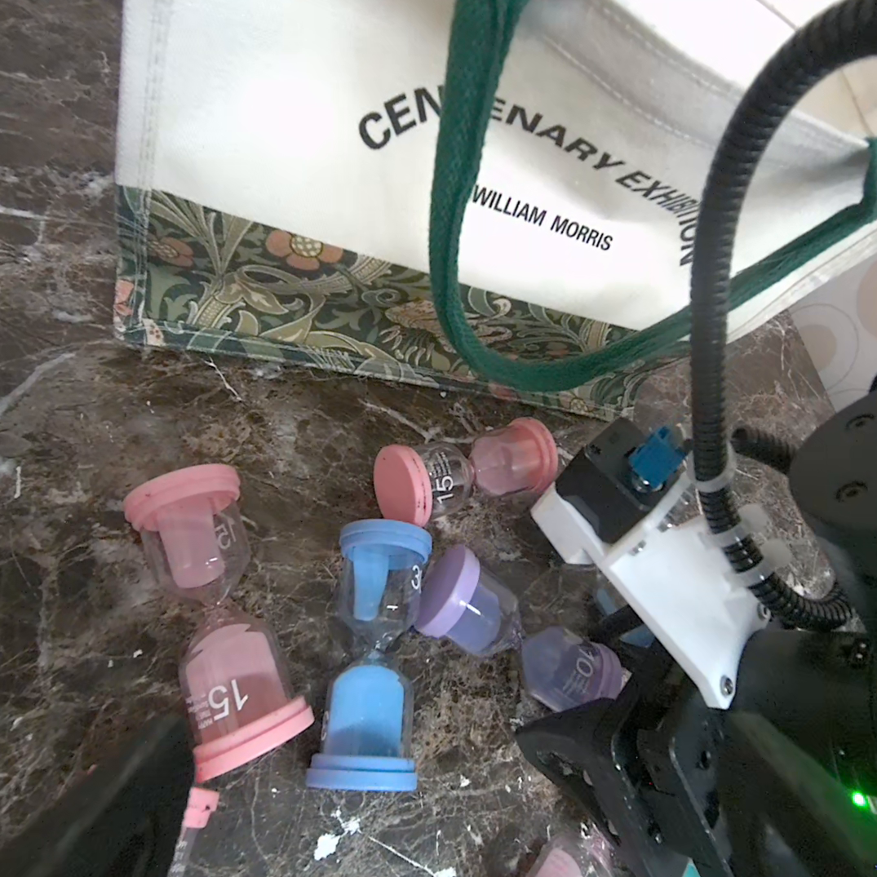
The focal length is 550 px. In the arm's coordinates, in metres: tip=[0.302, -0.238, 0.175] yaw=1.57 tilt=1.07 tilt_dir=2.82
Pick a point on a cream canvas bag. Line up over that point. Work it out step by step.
Cream canvas bag: pixel (284, 103)
Where the gripper would land: (274, 758)
Gap right in the image ~ -0.047 m
Gap up in the image ~ 0.178 m
Image right, in the arm's axes = (cos(yaw), sin(yaw)) = (cos(1.57), sin(1.57)) = (0.001, 1.000)
Image up, in the arm's axes = (-sin(yaw), cos(yaw)) = (-1.000, 0.001)
Move = gap right * image right + gap up * image up = -0.047 * (0.001, 1.000) + 0.178 * (-1.000, 0.001) = (-0.178, -0.047) m
Target = tip + move = (0.302, -0.238) + (-0.178, -0.047) = (0.124, -0.285) m
Distance to move = sqrt((-0.178)**2 + (-0.047)**2) = 0.184 m
Already lined up (within 0.02 m)? 0.184 >= 0.02, so no
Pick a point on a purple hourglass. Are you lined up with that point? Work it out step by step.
Purple hourglass: pixel (468, 600)
Where the gripper would land: (274, 758)
Gap right in the image ~ 0.081 m
Gap up in the image ~ 0.061 m
Image right, in the arm's axes = (cos(yaw), sin(yaw)) = (cos(1.57), sin(1.57)) = (0.001, 1.000)
Image up, in the arm's axes = (-sin(yaw), cos(yaw)) = (-1.000, 0.001)
Move = gap right * image right + gap up * image up = 0.081 * (0.001, 1.000) + 0.061 * (-1.000, 0.001) = (-0.061, 0.081) m
Target = tip + move = (0.302, -0.238) + (-0.061, 0.081) = (0.241, -0.157) m
Distance to move = sqrt((-0.061)**2 + 0.081**2) = 0.101 m
Lined up (within 0.02 m)? 0.101 >= 0.02, so no
